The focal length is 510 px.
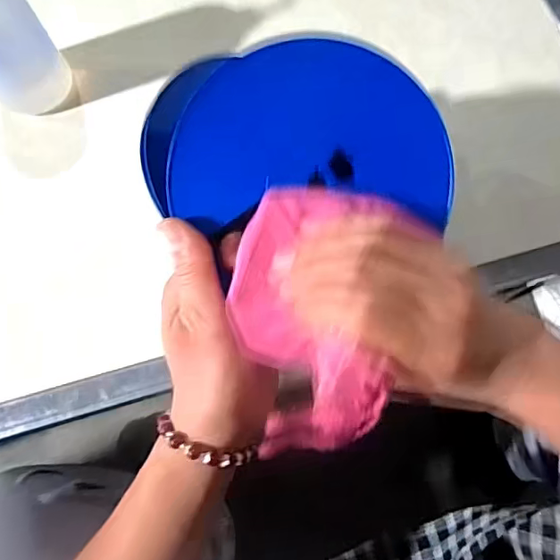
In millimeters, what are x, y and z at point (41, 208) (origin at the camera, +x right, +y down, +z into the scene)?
(-206, -66, 453)

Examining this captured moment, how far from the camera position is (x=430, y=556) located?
0.462 metres

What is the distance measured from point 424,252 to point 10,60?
37.0 centimetres

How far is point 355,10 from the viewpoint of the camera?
49.2cm

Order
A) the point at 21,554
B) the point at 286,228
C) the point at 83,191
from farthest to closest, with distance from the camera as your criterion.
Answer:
the point at 83,191
the point at 21,554
the point at 286,228

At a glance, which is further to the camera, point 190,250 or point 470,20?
point 470,20

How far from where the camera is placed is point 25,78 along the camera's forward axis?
0.431 m

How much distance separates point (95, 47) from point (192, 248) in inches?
12.28

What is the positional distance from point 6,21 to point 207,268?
0.897 feet

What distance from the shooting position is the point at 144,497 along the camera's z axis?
1.025 ft

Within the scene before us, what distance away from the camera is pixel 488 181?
44.9 cm

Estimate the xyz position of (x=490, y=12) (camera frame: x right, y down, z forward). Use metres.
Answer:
(0.221, -0.281, 0.491)

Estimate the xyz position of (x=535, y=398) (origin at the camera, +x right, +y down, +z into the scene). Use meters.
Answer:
(0.140, 0.063, 0.286)

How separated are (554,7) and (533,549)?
1.651 ft

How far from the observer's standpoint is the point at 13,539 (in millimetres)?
372

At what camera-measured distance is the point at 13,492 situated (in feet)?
1.231

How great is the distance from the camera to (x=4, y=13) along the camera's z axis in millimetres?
377

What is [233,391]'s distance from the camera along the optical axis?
0.295 m

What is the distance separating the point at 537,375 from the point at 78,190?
39.1cm

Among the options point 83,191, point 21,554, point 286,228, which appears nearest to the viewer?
point 286,228

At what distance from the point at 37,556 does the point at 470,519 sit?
1.069 feet

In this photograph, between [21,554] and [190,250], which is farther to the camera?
[21,554]

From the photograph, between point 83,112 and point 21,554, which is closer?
point 21,554
